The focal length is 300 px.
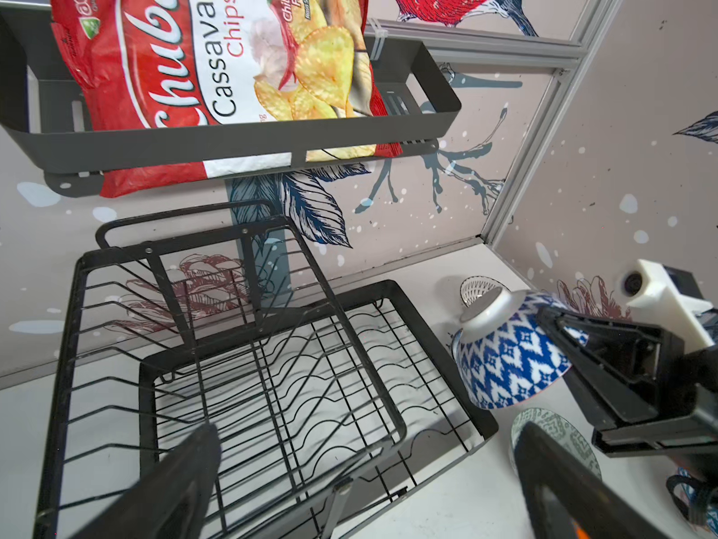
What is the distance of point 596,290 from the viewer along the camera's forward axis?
64.7 centimetres

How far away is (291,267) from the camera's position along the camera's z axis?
61.3 centimetres

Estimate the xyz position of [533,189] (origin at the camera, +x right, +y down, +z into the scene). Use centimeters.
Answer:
(42.4, -18.1, 72.0)

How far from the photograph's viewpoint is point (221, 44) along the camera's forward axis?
259mm

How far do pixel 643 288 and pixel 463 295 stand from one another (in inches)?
14.88

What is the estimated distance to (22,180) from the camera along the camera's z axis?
34.7 cm

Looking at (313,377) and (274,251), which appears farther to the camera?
(274,251)

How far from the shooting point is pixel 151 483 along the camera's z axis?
72mm

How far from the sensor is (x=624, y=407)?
0.187 metres

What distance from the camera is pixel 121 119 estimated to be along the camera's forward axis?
239 mm

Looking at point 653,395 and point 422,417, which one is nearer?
point 653,395

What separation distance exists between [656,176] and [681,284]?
0.418 metres

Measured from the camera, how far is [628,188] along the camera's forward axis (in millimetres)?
550

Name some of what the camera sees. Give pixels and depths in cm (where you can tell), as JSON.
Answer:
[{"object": "blue-white bowl", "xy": [505, 364], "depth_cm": 22.3}, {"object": "lattice bowl", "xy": [477, 289]}, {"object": "black wire dish rack", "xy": [263, 373]}, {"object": "grey-green bowl", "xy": [569, 438], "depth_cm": 43.6}]

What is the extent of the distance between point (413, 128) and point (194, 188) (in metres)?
0.317

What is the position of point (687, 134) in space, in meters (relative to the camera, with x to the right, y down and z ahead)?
(0.523, -0.201, 0.465)

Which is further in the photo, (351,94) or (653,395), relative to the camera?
(351,94)

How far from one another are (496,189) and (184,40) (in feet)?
2.332
